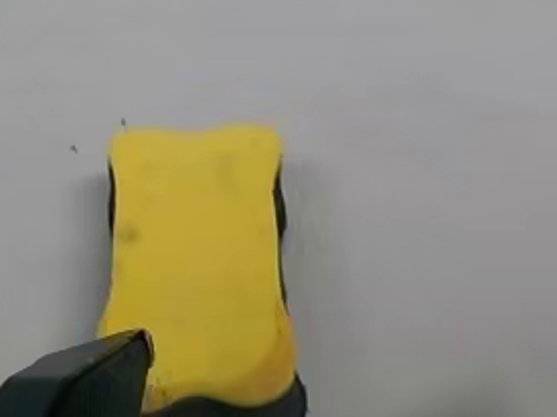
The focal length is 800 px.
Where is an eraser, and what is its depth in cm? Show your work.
Position in the image: (197, 278)
Edge pixels: (108, 298), (282, 281)
Size in the image = sqrt((282 - 108)**2 + (298 - 281)**2) = 175 px
Real size ~ 2.9 cm
Depth = focal length * real size / size in the image = 800 * 2.9 / 175 = 13.3 cm
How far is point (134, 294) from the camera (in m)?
0.134
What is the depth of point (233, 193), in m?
0.152
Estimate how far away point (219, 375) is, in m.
0.124
